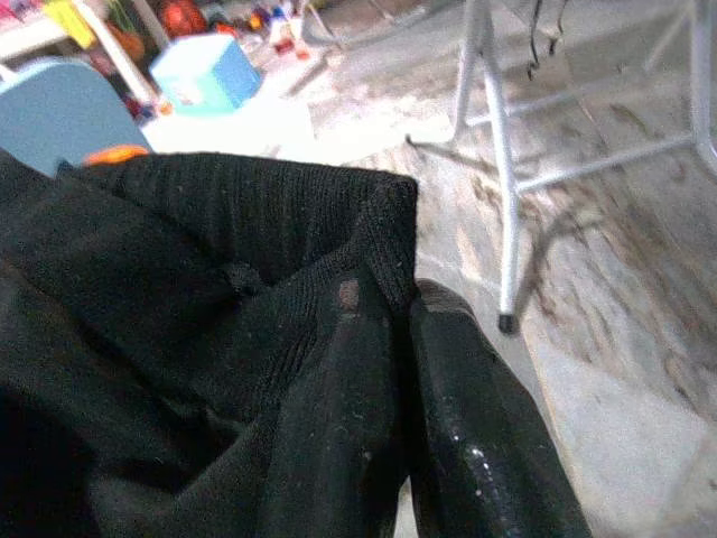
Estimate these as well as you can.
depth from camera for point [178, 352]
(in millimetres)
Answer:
118 mm
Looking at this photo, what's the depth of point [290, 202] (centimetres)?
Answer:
11.1 cm
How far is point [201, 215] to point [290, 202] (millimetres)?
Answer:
31 mm
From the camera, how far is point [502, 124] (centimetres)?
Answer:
74.1 cm
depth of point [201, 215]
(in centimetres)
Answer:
12.5 cm
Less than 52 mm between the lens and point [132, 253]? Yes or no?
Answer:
no
